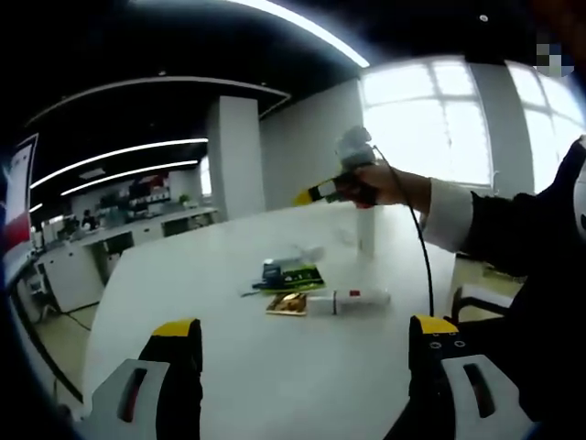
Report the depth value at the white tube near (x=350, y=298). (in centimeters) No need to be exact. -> 25
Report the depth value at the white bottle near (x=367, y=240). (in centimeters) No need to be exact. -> 44
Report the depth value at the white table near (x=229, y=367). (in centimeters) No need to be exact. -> 17
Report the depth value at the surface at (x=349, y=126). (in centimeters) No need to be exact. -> 254
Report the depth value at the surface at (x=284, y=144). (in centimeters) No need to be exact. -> 349
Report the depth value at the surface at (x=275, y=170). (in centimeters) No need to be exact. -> 382
